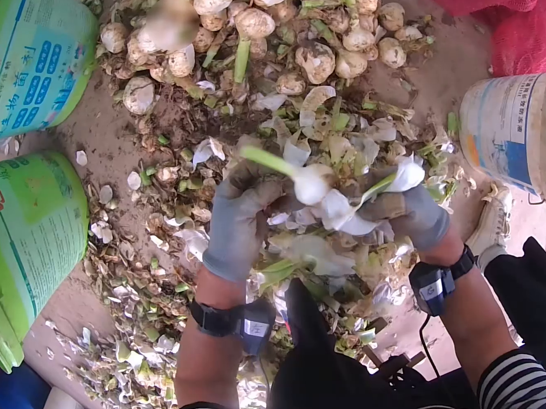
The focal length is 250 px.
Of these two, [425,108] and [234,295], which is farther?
[425,108]

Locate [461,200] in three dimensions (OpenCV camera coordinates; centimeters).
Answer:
(41.1, -0.6, 44.7)

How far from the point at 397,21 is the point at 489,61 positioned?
11.76 inches

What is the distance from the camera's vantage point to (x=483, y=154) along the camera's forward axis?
345 millimetres

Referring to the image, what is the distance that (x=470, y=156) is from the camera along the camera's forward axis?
402 mm

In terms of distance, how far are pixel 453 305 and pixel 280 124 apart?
0.350 meters

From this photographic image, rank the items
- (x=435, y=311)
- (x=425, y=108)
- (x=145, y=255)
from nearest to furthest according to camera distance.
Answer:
(x=435, y=311), (x=425, y=108), (x=145, y=255)

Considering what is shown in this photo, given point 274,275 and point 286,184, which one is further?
point 274,275

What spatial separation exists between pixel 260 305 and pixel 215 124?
0.281 meters

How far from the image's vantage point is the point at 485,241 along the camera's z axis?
42.2 cm

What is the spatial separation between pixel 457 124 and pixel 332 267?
37.8 cm

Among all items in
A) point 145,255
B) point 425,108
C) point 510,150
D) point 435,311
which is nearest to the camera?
point 435,311

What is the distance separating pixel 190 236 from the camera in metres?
0.427

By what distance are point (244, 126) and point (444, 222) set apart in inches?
12.36

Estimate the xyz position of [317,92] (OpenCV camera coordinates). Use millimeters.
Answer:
(59, -160, 332)

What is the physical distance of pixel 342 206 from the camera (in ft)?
0.749

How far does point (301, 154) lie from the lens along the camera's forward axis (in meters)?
0.339

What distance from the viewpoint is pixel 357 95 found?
1.252ft

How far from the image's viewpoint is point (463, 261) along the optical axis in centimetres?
23.1

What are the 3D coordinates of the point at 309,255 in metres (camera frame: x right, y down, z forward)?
(0.049, 0.071, 0.345)

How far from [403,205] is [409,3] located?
438mm

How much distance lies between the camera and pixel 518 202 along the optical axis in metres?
0.465

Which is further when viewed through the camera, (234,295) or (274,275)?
(274,275)
